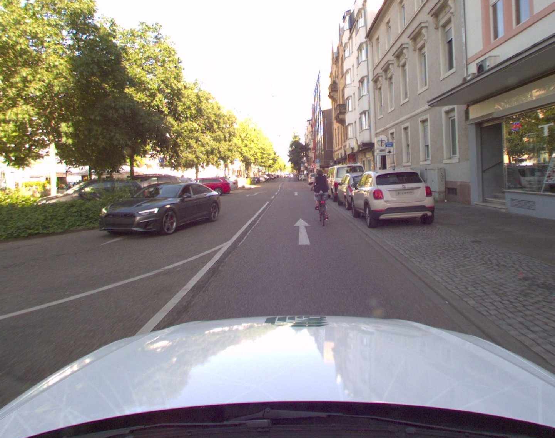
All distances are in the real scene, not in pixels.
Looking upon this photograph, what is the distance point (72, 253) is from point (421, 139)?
1591 cm

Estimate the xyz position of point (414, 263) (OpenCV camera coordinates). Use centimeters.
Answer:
(226, 70, 619)

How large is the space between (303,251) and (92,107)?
12.7m

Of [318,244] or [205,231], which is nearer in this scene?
[318,244]

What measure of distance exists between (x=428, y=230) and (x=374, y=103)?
68.4ft

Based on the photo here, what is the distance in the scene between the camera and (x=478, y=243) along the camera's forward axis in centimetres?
713

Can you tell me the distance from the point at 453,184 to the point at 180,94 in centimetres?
1655

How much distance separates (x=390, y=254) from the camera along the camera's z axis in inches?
278

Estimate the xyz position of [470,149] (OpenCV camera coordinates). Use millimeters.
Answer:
(6995, -2478, 13078)

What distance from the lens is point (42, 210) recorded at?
11.3m

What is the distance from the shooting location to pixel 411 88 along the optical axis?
18977 millimetres

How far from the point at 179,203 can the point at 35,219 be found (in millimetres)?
3833

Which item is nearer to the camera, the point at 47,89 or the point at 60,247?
the point at 60,247

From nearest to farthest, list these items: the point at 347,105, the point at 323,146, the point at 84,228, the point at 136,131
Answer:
the point at 84,228, the point at 136,131, the point at 347,105, the point at 323,146

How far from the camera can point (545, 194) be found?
9295mm

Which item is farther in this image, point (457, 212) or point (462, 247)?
point (457, 212)

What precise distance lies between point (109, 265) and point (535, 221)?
9.42 m

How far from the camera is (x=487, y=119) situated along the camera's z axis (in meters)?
11.6

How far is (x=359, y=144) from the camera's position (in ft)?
97.7

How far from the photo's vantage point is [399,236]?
8.60m

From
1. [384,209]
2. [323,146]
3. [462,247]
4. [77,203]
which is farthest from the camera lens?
[323,146]

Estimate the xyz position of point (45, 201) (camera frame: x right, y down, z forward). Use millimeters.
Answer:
(-7275, -588, 12010)

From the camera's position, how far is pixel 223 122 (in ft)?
124
